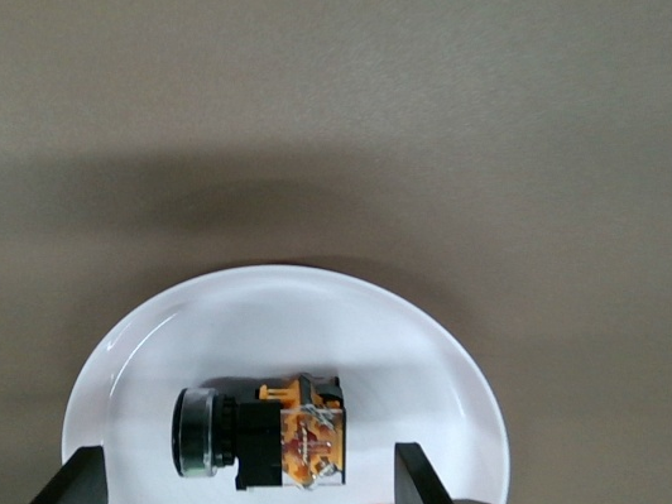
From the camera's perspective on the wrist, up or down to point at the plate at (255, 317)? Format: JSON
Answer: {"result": "up"}
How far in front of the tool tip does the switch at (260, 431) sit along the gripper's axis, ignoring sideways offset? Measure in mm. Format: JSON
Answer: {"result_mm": 21}
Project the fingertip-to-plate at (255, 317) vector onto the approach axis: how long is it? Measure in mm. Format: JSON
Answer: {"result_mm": 39}
